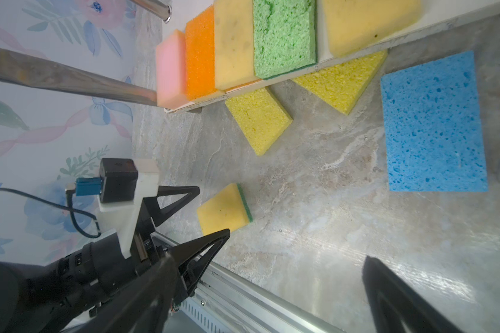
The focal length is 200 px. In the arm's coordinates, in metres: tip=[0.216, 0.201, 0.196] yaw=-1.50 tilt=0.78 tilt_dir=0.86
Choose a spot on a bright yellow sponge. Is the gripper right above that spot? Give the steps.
Bright yellow sponge: at (225, 213)
Going straight down, the gripper lands at: (360, 206)
Gap right in the image ≈ -0.218 m
Gap up in the image ≈ -0.032 m
Image right, in the arm's axes = (cos(yaw), sin(yaw)) = (cos(-1.50), sin(-1.50)) = (0.071, -0.997)
Image up, in the arm's axes = (-sin(yaw), cos(yaw)) = (0.997, 0.071)
Move = gap right × image right + gap up × image up = -0.218 × (0.071, -0.997) + (-0.032) × (0.997, 0.071) = (-0.047, 0.215) m
New position = tip + move = (0.216, 0.201) + (-0.047, 0.215) = (0.169, 0.416) m
Distance to move = √((-0.047)² + 0.215²) = 0.220 m
Lined up (within 0.02 m)? 0.220 ≥ 0.02, so no
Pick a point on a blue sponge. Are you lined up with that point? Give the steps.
Blue sponge: at (432, 121)
Going straight down, the gripper lands at: (360, 206)
Gap right in the image ≈ 0.070 m
Gap up in the image ≈ 0.089 m
Image right, in the arm's axes = (cos(yaw), sin(yaw)) = (cos(-1.50), sin(-1.50)) = (0.071, -0.997)
Image up, in the arm's axes = (-sin(yaw), cos(yaw)) = (0.997, 0.071)
Move = gap right × image right + gap up × image up = 0.070 × (0.071, -0.997) + 0.089 × (0.997, 0.071) = (0.094, -0.063) m
New position = tip + move = (0.216, 0.201) + (0.094, -0.063) = (0.310, 0.138) m
Distance to move = √(0.094² + (-0.063)²) = 0.113 m
Lined up (within 0.02 m)? 0.113 ≥ 0.02, so no
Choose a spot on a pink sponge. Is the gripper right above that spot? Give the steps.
Pink sponge: at (169, 51)
Going straight down, the gripper lands at: (360, 206)
Gap right in the image ≈ -0.266 m
Gap up in the image ≈ 0.218 m
Image right, in the arm's axes = (cos(yaw), sin(yaw)) = (cos(-1.50), sin(-1.50)) = (0.071, -0.997)
Image up, in the arm's axes = (-sin(yaw), cos(yaw)) = (0.997, 0.071)
Move = gap right × image right + gap up × image up = -0.266 × (0.071, -0.997) + 0.218 × (0.997, 0.071) = (0.198, 0.281) m
New position = tip + move = (0.216, 0.201) + (0.198, 0.281) = (0.414, 0.482) m
Distance to move = √(0.198² + 0.281²) = 0.344 m
Lined up (within 0.02 m)? 0.344 ≥ 0.02, so no
